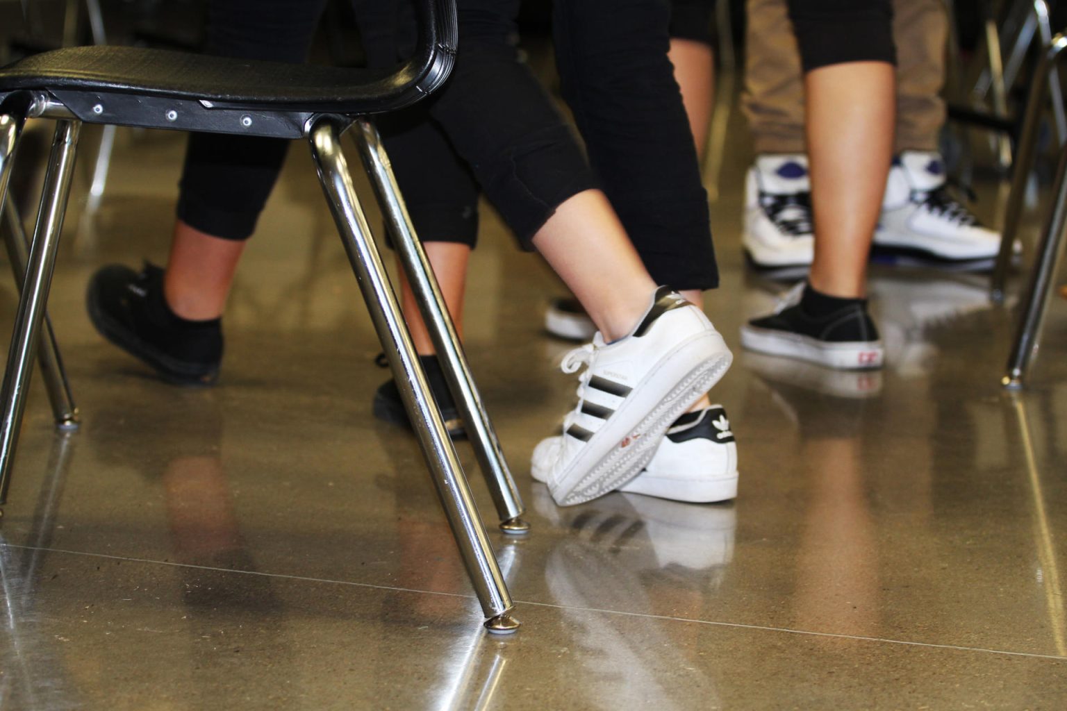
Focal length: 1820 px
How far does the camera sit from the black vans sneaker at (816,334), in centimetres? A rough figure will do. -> 243 centimetres
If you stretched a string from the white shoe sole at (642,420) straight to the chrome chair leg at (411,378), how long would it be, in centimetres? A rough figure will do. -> 30 centimetres
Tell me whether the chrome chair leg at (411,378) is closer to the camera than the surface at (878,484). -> yep
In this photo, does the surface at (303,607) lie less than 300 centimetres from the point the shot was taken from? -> yep
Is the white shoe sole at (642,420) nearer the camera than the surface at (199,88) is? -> nope
